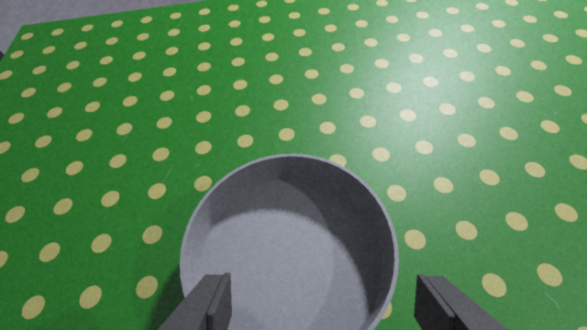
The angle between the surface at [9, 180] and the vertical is 90 degrees.
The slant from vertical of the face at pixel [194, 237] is 3 degrees.
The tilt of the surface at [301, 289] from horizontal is 0 degrees.
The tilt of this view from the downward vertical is 34 degrees.
